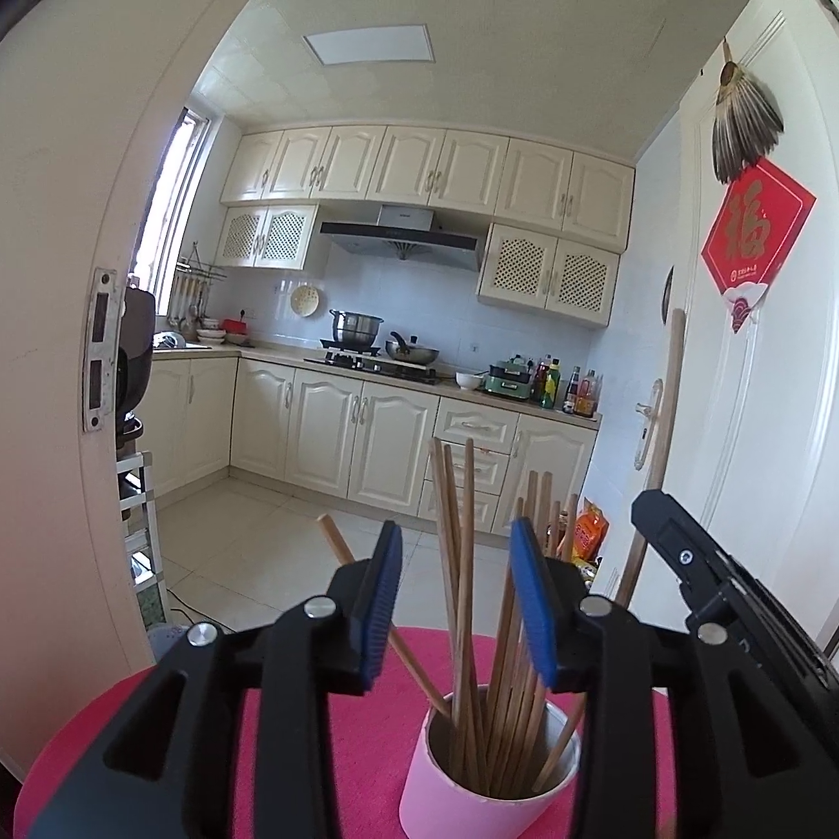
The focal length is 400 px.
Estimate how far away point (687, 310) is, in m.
0.846
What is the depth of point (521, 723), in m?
0.171
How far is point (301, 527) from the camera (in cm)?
188.3
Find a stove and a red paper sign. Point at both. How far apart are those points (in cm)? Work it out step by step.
Stove: pixel (340, 356), depth ≈ 219.4 cm
Red paper sign: pixel (738, 234), depth ≈ 58.4 cm
Offset in the image plane ≈ 123.7 cm
Depth offset = 219.4 − 58.4 = 161.0 cm
Distance = √(offset in the image plane² + depth offset²) = √(123.7² + 161.0²) = 203.0 cm
